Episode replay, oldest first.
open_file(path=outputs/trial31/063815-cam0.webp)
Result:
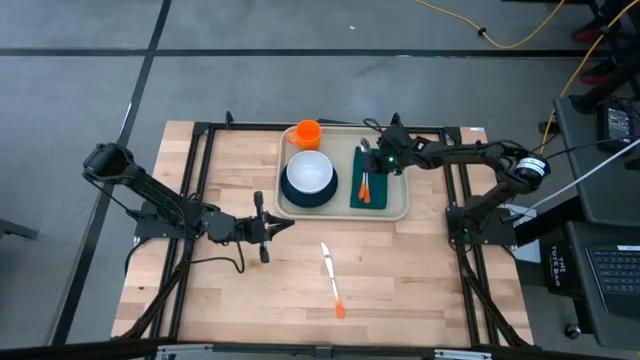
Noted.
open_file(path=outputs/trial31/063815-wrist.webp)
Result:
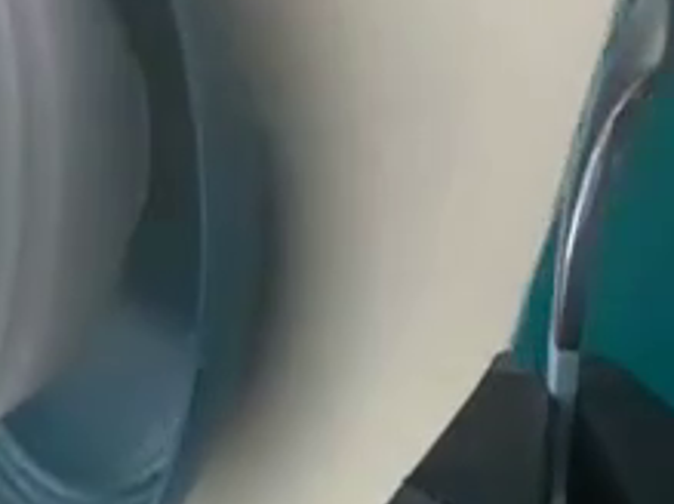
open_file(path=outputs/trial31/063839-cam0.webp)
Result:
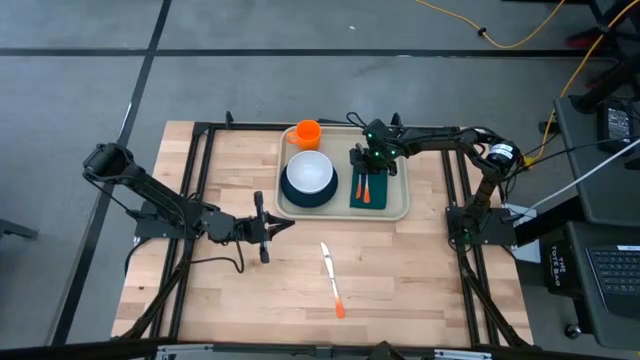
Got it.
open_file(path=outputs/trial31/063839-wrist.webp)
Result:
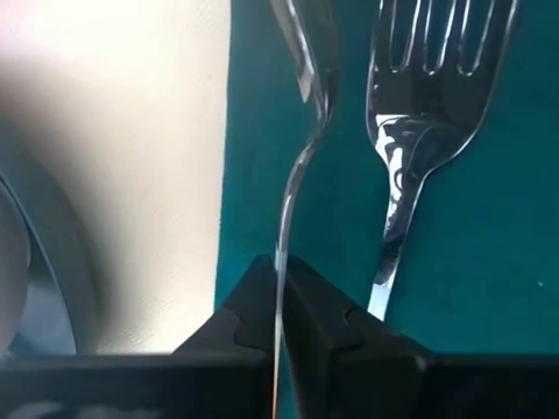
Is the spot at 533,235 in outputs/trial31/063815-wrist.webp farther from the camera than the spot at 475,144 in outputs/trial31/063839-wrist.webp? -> yes
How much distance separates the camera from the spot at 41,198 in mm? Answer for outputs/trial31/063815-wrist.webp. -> 186
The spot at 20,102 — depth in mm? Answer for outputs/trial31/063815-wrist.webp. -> 181
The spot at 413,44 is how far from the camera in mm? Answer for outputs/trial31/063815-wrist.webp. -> 181
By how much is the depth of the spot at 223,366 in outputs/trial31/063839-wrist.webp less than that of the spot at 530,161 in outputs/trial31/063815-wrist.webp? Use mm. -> 130
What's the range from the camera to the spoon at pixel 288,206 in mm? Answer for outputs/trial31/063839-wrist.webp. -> 109
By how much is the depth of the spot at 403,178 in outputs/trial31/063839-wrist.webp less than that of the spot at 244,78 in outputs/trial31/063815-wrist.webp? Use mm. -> 124
